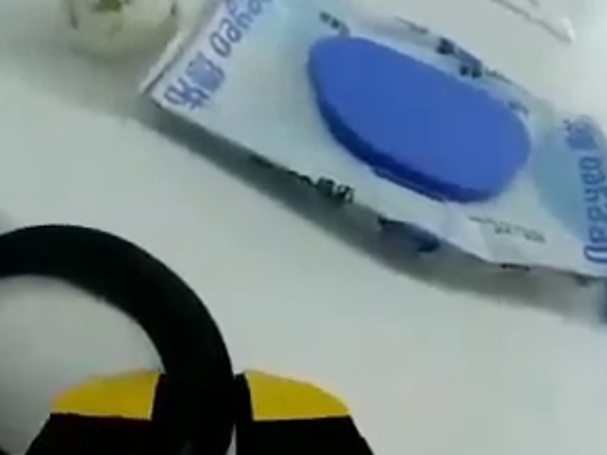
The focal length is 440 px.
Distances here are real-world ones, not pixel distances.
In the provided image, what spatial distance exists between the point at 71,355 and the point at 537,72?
11.44 inches

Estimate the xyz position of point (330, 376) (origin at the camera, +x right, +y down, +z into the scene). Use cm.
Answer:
(1.0, 4.7, 13.6)

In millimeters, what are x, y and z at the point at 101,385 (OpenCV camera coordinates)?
(-42, 36, 86)

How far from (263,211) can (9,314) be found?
0.310 feet

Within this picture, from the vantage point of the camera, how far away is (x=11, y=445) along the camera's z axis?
0.327 feet

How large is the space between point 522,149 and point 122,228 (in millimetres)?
172

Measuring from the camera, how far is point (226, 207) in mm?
154

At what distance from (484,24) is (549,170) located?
13.0 centimetres

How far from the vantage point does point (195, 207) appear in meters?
0.151

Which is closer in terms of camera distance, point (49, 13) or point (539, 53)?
point (49, 13)

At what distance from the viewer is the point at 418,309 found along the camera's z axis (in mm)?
153

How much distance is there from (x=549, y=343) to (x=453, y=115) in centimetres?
10.5

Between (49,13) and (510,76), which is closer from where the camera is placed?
(49,13)

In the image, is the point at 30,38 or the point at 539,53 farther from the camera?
the point at 539,53

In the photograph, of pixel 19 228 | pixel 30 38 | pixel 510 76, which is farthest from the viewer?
pixel 510 76

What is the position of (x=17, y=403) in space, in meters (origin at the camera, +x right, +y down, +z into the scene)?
(-0.082, 0.057, 0.106)

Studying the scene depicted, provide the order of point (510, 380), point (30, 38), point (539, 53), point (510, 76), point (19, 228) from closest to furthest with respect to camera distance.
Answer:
point (19, 228), point (510, 380), point (30, 38), point (510, 76), point (539, 53)

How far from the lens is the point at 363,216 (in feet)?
0.542

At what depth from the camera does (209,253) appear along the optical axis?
0.475 ft

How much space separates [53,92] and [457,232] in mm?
172

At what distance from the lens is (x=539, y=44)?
0.265 metres

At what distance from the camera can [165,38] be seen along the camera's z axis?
0.600 ft

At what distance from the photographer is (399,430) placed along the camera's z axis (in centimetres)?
13.2
